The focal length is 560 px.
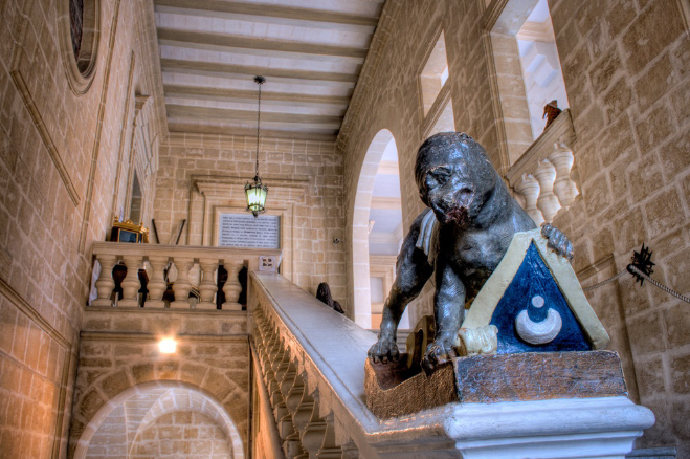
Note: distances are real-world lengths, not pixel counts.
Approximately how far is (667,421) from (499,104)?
3.09 metres

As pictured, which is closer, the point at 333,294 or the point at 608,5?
the point at 608,5

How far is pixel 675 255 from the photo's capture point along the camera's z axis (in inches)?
109

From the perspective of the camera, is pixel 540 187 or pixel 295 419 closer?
pixel 295 419

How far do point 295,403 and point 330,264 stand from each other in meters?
8.50

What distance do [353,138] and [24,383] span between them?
804 cm

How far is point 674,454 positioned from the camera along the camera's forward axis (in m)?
2.49

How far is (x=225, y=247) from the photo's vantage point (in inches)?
229

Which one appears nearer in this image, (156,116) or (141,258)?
(141,258)

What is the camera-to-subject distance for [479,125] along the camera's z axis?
5451mm

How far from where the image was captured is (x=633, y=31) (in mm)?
3202

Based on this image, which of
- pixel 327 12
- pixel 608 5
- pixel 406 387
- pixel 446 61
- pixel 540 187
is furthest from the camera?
pixel 327 12

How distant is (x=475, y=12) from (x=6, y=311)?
485cm

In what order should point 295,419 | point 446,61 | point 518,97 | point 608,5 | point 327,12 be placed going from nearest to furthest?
1. point 295,419
2. point 608,5
3. point 518,97
4. point 446,61
5. point 327,12

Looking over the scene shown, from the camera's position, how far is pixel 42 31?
3.76m

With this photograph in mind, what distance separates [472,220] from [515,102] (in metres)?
4.30

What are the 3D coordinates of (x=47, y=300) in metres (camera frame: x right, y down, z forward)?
(-2.21, 0.52, 4.16)

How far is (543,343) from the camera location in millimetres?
952

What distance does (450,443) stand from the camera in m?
0.83

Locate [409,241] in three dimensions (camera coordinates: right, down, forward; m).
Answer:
(0.17, 0.03, 1.47)

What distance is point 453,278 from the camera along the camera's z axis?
4.05ft

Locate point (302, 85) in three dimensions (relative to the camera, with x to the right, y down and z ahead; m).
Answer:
(-0.79, -2.64, 10.27)

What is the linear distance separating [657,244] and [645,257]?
10 centimetres
